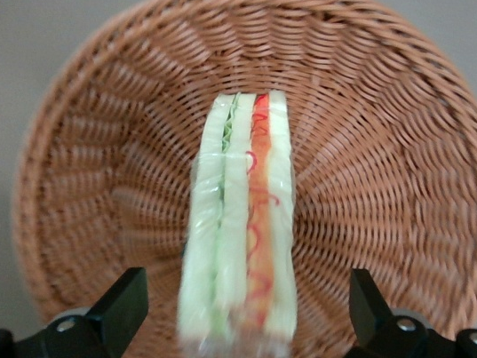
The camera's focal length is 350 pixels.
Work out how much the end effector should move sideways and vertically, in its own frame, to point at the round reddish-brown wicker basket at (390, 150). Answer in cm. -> right: 9.3, up: 4.8
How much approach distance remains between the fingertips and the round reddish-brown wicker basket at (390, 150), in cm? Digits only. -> 8.7
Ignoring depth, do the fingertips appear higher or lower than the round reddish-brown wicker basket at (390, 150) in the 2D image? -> lower
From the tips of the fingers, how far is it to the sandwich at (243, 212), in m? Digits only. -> 0.031
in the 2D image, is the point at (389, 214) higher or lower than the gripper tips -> higher
